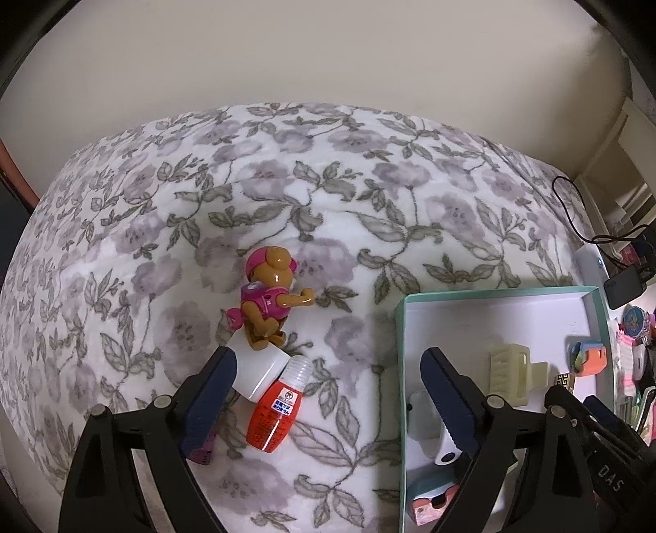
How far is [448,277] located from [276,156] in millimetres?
237

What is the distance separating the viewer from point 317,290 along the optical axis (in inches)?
8.16

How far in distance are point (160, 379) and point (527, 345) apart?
0.341 meters

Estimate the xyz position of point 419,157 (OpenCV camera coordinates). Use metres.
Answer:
(0.118, -0.160, 0.279)

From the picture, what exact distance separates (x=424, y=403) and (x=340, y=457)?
0.242 ft

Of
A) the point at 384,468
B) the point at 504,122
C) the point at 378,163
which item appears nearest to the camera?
the point at 384,468

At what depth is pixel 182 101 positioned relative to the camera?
0.338m

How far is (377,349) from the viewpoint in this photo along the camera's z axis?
188 millimetres

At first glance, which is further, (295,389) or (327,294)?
(327,294)

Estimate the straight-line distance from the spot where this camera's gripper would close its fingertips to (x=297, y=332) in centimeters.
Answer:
6.7

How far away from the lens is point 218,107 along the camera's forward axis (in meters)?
0.351

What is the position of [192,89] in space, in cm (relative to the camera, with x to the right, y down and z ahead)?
(-25.3, -36.1, 31.8)

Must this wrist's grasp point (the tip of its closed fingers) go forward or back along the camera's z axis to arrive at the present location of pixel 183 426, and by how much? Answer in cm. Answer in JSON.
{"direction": "back", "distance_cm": 7.0}

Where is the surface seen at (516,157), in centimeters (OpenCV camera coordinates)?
(32.9, -21.6, 30.5)

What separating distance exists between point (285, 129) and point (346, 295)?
254mm

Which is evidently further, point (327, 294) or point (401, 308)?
point (327, 294)

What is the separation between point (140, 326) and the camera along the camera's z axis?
0.625ft

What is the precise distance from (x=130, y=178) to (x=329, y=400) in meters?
0.408

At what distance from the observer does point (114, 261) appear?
0.218 m

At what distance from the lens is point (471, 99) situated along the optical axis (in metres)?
0.288

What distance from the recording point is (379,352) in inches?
7.37

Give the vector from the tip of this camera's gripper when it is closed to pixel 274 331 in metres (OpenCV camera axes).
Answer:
(-0.033, -0.004, 0.023)

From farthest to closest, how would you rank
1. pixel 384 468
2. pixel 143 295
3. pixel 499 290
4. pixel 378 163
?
pixel 378 163
pixel 143 295
pixel 499 290
pixel 384 468

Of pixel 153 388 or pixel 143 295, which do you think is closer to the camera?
pixel 153 388

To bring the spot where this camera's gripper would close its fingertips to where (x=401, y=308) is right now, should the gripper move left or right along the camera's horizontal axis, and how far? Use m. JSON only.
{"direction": "right", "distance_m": 0.053}

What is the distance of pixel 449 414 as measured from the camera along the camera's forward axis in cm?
7.9

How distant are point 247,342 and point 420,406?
0.130 meters
